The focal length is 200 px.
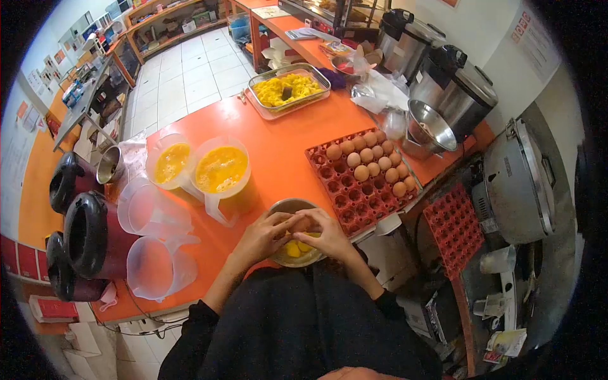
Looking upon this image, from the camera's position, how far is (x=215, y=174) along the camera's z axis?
0.390 metres

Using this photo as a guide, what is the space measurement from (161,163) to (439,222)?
0.867 m

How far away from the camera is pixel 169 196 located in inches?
16.26

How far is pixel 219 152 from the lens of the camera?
1.328 ft

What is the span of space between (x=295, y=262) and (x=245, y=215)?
0.197 metres

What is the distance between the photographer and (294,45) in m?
0.977

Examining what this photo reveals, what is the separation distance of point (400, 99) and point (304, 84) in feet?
1.356

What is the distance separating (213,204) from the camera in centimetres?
35.4

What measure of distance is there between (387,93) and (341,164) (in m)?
0.436

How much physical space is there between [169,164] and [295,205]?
32.9cm

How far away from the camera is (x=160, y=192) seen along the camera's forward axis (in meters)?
0.385

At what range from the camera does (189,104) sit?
1812 mm

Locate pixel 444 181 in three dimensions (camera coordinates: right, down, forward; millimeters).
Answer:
(635, -32, 633)

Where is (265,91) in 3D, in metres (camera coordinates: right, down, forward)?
(-0.103, -0.373, 0.672)

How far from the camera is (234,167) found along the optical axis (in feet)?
1.319

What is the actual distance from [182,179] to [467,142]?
49.88 inches

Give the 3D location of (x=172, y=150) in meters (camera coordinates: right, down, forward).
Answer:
(-0.299, -0.096, 0.411)

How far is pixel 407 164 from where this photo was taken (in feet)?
2.076
